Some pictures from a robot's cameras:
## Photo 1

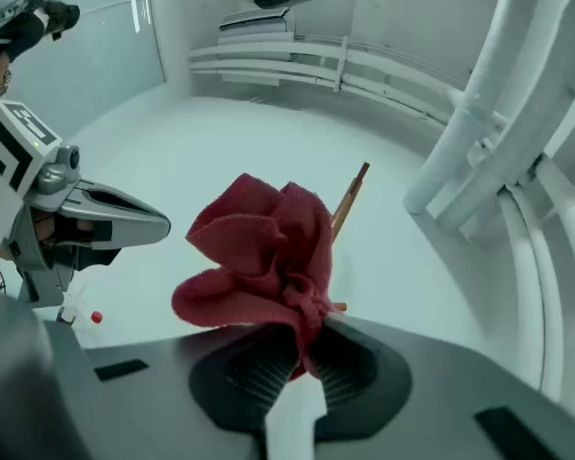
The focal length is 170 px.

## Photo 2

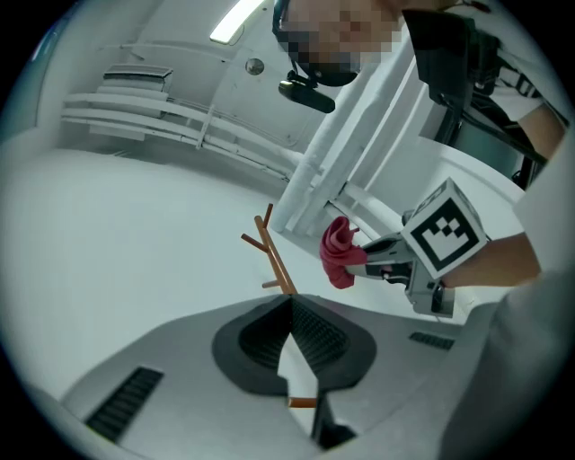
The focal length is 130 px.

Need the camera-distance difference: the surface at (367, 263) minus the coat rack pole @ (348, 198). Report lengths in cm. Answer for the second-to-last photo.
About 14.5 cm.
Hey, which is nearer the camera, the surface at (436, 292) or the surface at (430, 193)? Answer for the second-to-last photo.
The surface at (436, 292) is in front.
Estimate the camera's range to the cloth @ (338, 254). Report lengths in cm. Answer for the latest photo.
Roughly 20.4 cm.
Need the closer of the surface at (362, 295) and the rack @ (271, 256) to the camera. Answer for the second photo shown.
Looks like the rack @ (271, 256).
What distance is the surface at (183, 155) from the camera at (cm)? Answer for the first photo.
Around 97.8 cm.
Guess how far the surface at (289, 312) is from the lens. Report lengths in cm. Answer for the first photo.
It's 9.0 cm away.
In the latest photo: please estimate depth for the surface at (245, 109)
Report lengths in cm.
117.6 cm or so.
